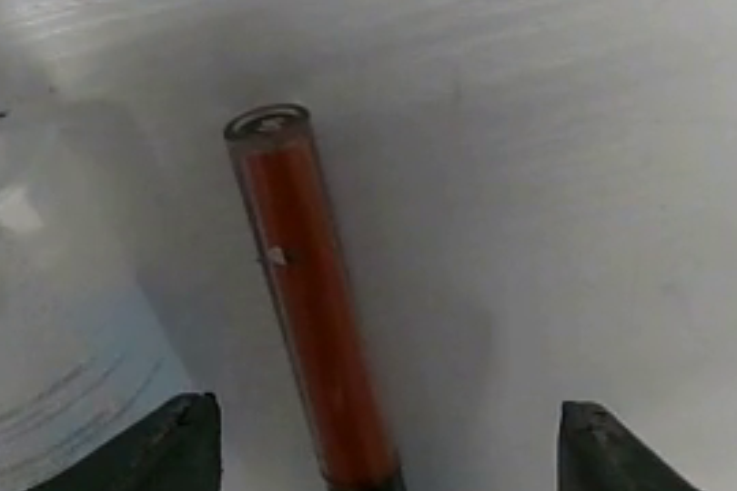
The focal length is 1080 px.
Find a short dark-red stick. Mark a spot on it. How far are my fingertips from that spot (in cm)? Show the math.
Where the fingertips would meet: at (382, 423), depth ≈ 14.9 cm
Short dark-red stick: at (326, 358), depth ≈ 17.2 cm
Ahead = object depth − fingertip depth = 17.2 − 14.9 = 2.3 cm
Right of the fingertips ≈ -1.0 cm
Down from the fingertips ≈ -0.8 cm
Distance = √(ahead² + right² + down²) = √(2.3² + (-1.0)² + (-0.8)²) = 2.6 cm
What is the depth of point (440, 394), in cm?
19.1
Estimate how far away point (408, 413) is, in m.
0.192
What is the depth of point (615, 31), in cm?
16.3
